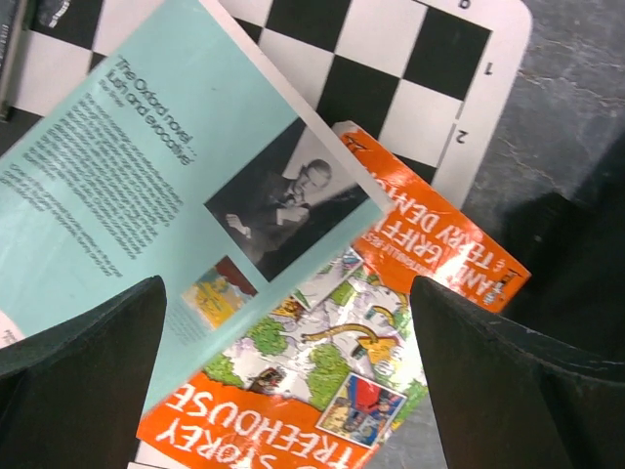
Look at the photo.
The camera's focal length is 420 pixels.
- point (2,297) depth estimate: 7 inches.
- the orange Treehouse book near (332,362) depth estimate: 9 inches.
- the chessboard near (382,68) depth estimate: 9 inches.
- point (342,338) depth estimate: 9 inches.
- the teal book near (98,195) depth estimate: 7 inches.
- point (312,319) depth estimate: 8 inches.
